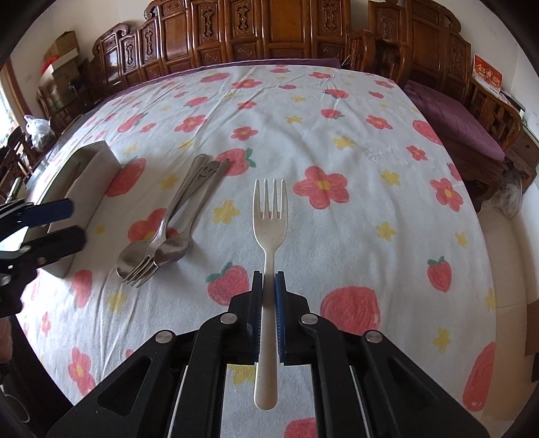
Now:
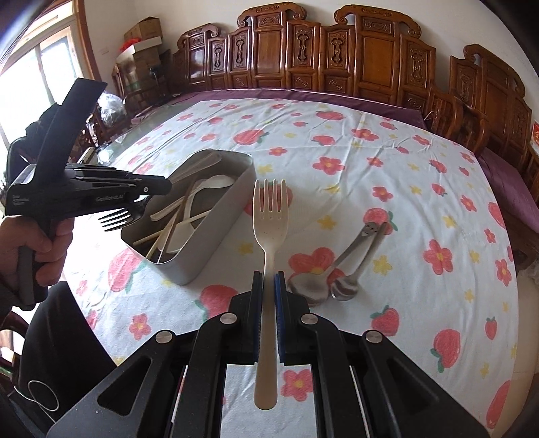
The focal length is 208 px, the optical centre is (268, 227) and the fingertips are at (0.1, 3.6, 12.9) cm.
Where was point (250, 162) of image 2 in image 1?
[105, 147]
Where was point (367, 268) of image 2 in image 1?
[204, 219]
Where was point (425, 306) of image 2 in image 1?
[296, 256]
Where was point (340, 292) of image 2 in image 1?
[151, 257]
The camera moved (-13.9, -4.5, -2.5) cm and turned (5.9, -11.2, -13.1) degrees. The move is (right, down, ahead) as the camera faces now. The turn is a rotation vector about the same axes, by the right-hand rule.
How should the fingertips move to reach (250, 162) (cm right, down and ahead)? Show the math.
Same point in image 1: (105, 147)
Lens distortion: too large to triangulate
Depth ≈ 30.3 cm
Right of the camera ≈ -2.7 cm
Down from the camera ≈ -9.8 cm
From the fingertips = (right, down, depth) − fingertips = (-2.7, -9.8, 30.3) − (0.1, 3.6, 12.9) = (-2.8, -13.4, 17.4) cm
Is that point where the fingertips would close? no
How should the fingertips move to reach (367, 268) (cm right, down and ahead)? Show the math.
Same point in image 1: (204, 219)
Lens distortion: too large to triangulate
Depth ≈ 22.3 cm
Right of the camera ≈ 11.8 cm
Down from the camera ≈ 4.8 cm
From the fingertips = (right, down, depth) − fingertips = (11.8, 4.8, 22.3) − (0.1, 3.6, 12.9) = (11.7, 1.2, 9.4) cm
Is that point where the fingertips would close? no
